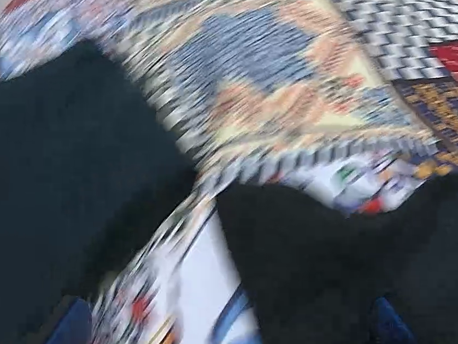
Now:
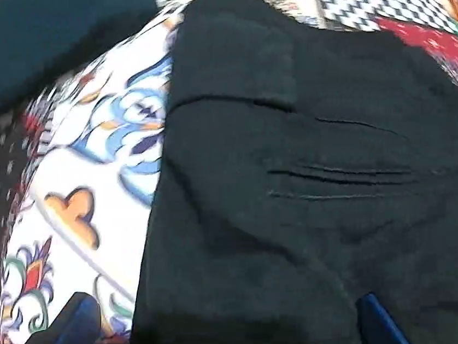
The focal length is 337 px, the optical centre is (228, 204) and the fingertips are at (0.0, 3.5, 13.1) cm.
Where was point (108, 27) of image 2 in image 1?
[138, 213]
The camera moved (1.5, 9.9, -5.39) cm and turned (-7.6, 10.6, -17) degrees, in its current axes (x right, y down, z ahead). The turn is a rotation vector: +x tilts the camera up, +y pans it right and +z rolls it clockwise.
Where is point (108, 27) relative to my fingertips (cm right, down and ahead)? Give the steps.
In image 1: (138, 213)
Lens distortion: too large to triangulate
Depth ≈ 22.5 cm
Right of the camera ≈ -9.4 cm
Down from the camera ≈ -13.8 cm
Offset = (right, down, depth) − fingertips = (-9.4, -13.8, 22.5) − (0.0, 3.5, 13.1) = (-9.4, -17.3, 9.4) cm
Between the fingers? no
